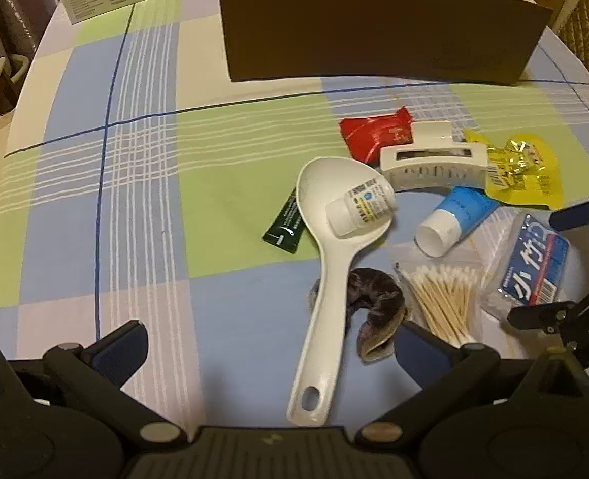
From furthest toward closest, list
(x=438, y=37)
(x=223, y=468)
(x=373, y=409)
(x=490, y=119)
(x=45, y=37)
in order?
(x=45, y=37)
(x=490, y=119)
(x=438, y=37)
(x=373, y=409)
(x=223, y=468)

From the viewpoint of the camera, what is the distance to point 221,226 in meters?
0.28

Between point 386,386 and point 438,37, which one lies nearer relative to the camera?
point 386,386

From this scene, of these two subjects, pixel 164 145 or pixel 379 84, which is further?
pixel 379 84

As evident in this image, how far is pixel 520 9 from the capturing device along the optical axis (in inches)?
10.95

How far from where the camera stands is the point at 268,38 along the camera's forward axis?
0.31 m

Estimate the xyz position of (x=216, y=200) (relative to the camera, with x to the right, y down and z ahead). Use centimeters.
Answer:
(-6.1, -3.0, 29.2)

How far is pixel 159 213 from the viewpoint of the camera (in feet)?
0.94

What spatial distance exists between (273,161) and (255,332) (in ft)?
0.47

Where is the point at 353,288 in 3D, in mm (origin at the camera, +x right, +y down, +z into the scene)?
(37, 30, 231)

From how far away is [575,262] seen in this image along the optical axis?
0.27 m

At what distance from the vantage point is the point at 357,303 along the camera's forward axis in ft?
0.78

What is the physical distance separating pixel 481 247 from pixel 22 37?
1828 mm

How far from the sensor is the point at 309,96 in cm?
35.1

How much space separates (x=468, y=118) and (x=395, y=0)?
0.467 ft

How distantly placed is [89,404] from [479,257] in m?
0.28

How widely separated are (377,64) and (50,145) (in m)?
0.34

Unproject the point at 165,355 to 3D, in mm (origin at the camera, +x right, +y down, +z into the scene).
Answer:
(-86, 78, 234)

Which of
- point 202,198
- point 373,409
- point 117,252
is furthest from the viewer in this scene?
point 202,198

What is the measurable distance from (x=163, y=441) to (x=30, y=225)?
307mm

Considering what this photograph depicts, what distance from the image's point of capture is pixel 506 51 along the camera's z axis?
0.33 metres

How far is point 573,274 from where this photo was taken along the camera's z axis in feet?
0.88

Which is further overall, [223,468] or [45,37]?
[45,37]
